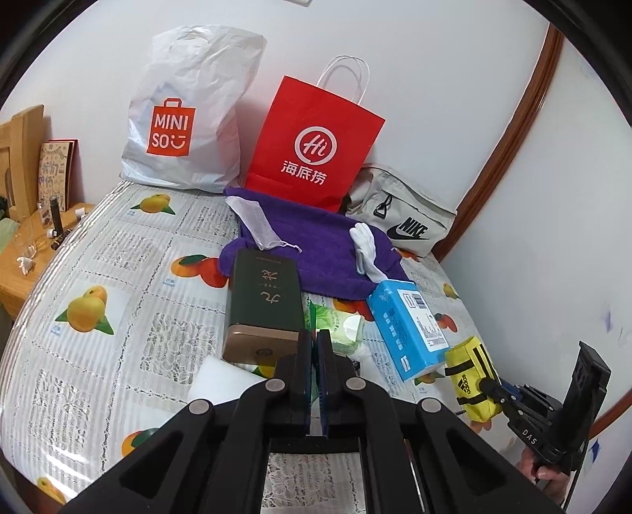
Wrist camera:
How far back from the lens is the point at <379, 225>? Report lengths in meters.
About 0.584 m
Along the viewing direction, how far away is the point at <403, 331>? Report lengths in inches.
About 12.9 in
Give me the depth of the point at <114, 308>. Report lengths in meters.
About 0.208 m
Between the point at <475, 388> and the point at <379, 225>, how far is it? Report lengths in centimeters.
About 45.0 cm
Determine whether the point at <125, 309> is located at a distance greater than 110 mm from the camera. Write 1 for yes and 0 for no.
1
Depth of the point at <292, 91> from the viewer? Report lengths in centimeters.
About 36.3 cm
